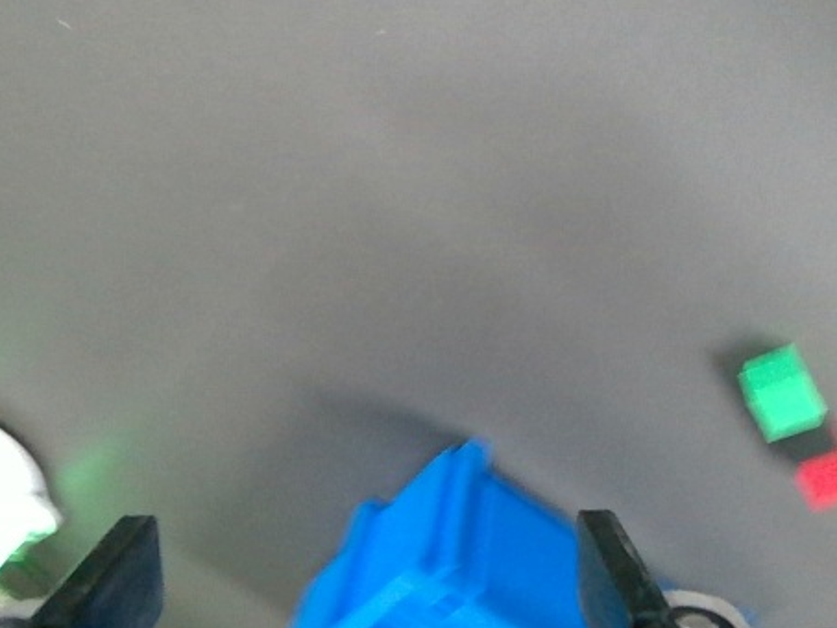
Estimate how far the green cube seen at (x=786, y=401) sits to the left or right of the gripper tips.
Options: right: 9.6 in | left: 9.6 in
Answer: right: 9.6 in
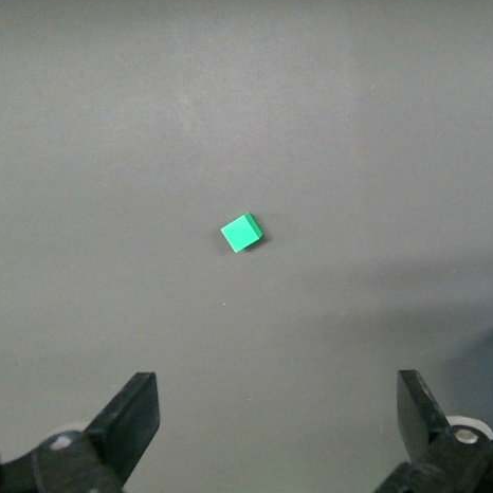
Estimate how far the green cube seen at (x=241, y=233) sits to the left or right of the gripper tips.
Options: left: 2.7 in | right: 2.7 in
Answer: left: 2.7 in
